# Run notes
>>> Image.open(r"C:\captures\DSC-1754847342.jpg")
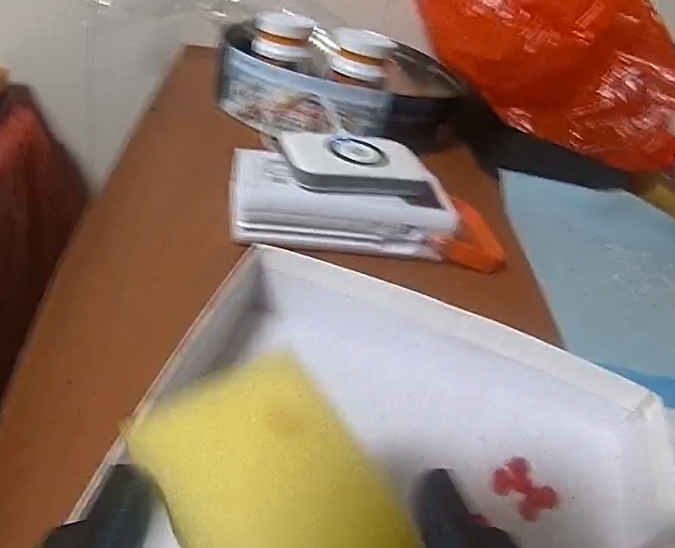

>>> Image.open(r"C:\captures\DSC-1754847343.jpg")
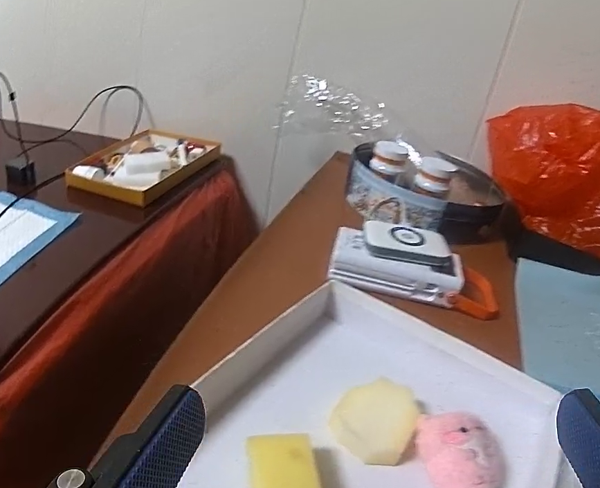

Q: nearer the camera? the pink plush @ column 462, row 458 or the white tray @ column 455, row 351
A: pink plush
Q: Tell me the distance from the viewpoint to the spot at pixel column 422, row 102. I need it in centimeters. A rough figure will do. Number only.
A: 77
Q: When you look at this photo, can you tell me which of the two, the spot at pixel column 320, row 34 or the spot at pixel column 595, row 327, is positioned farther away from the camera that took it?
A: spot at pixel column 320, row 34
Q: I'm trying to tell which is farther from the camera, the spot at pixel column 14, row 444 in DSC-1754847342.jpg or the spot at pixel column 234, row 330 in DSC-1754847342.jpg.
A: spot at pixel column 234, row 330 in DSC-1754847342.jpg
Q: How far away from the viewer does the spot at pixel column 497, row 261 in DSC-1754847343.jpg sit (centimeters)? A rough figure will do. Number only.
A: 58
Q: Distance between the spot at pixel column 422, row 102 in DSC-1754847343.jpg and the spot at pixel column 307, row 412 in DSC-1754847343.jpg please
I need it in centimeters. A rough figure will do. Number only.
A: 65
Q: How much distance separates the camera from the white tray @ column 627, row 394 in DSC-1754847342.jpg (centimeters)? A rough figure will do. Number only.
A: 28
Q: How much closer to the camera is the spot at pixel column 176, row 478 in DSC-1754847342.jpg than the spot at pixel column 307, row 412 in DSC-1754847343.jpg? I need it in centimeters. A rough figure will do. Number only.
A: 22
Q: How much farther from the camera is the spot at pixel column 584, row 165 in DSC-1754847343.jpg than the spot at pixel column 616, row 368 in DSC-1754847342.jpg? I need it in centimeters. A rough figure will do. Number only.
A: 15
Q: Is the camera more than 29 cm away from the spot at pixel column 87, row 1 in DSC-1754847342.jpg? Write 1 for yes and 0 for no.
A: 1
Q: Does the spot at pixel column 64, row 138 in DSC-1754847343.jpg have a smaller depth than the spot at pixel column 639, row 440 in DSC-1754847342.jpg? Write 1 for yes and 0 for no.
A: 0
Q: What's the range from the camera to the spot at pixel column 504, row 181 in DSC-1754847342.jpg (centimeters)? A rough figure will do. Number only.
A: 51
